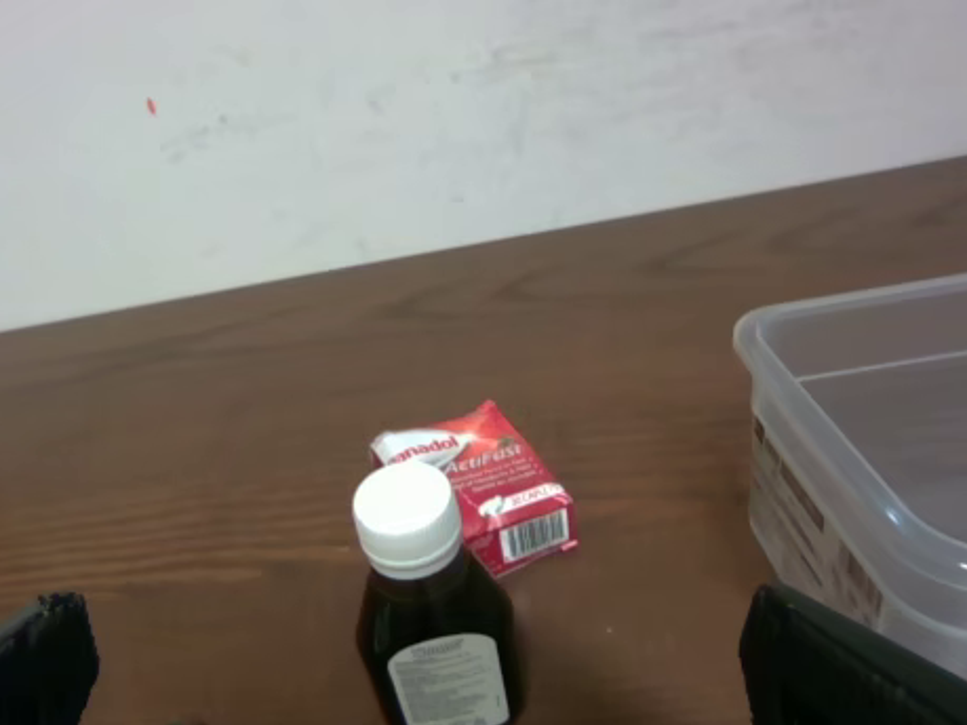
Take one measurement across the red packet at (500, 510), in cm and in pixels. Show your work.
Real size ≈ 8.2 cm
Endpoints: (429, 426), (539, 557)
Size in the image = √((539 − 429)² + (557 − 426)²) = 171 px
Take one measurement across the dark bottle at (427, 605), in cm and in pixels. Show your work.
Real size ≈ 4.8 cm
Endpoints: (361, 615), (507, 595)
Size in the image = √((507 − 361)² + (615 − 595)²) = 147 px
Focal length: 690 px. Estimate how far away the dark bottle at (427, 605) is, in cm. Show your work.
Depth = focal length × real size ÷ size in the image = 690 × 4.8 ÷ 147 = 22.5 cm
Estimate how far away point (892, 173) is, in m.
0.567
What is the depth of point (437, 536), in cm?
19.3
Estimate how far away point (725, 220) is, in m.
0.558
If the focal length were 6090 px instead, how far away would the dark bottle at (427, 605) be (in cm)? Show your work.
Depth = focal length × real size ÷ size in the image = 6090 × 4.8 ÷ 147 = 198.9 cm
